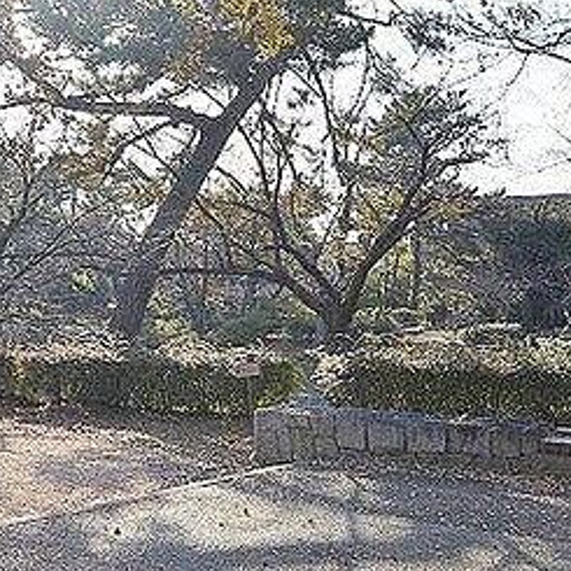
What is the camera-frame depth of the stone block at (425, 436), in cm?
927.3
